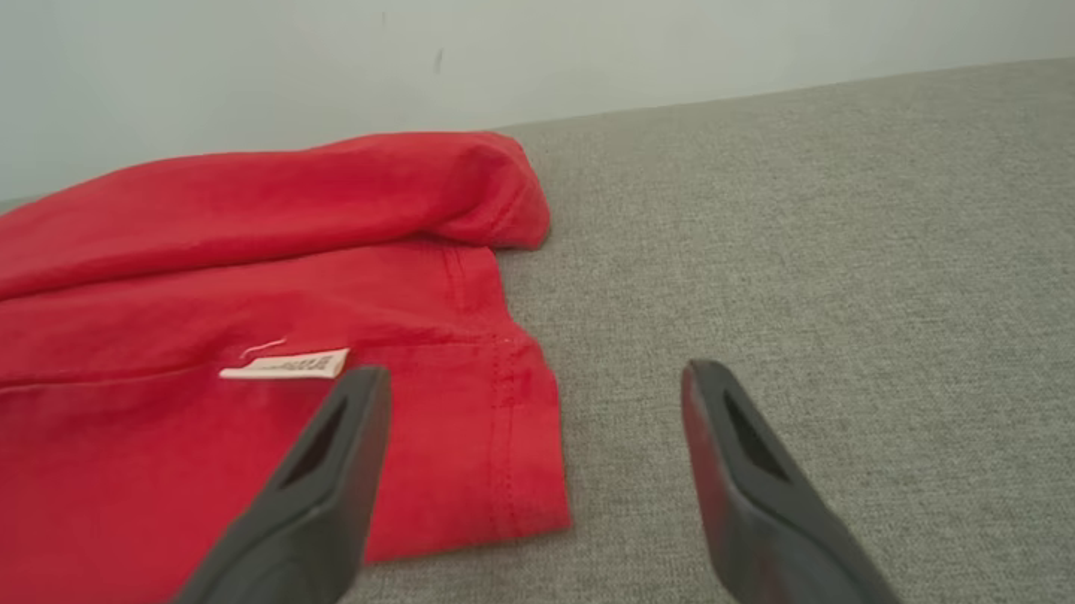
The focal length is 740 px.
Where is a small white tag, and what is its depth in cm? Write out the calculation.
Pixel: (279, 367)
Endpoints: (220, 376), (345, 362)
Apparent size = sqrt((345 - 220)^2 + (376 - 362)^2) = 126 px
Actual size: about 3.3 cm
Depth = focal length * actual size / apparent size = 740 * 3.3 / 126 = 19.4 cm
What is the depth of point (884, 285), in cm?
23.2
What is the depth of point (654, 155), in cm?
33.3
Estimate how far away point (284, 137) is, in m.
0.565
